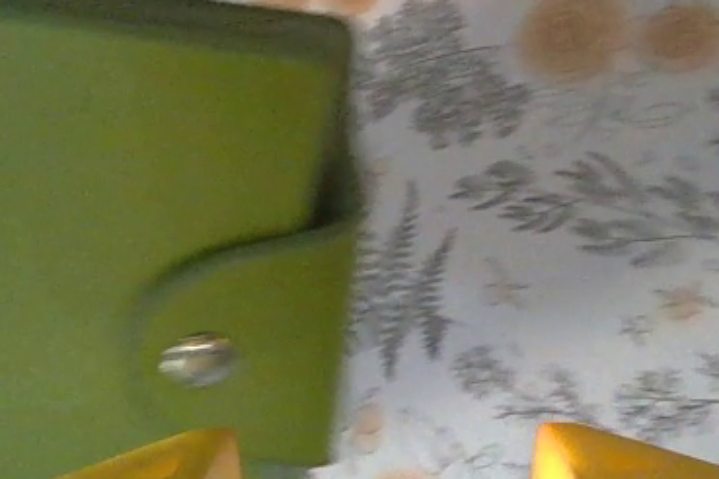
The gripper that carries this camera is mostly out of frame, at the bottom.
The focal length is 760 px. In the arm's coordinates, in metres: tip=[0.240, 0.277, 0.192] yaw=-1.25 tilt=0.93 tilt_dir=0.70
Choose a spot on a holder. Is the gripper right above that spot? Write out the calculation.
Holder: at (61, 195)
Going straight down, the gripper lands at: (633, 477)
Gap right in the image ~ -0.043 m
Gap up in the image ~ 0.038 m
Image right, in the arm's axes = (cos(yaw), sin(yaw)) = (cos(-1.25), sin(-1.25)) = (0.315, -0.949)
Image up, in the arm's axes = (-sin(yaw), cos(yaw)) = (0.949, 0.315)
Move = gap right * image right + gap up * image up = -0.043 * (0.315, -0.949) + 0.038 * (0.949, 0.315) = (0.023, 0.053) m
New position = tip + move = (0.240, 0.277) + (0.023, 0.053) = (0.263, 0.330) m
Length of the move = sqrt(0.023**2 + 0.053**2) = 0.058 m
Lined up (within 0.02 m)? 0.058 >= 0.02, so no
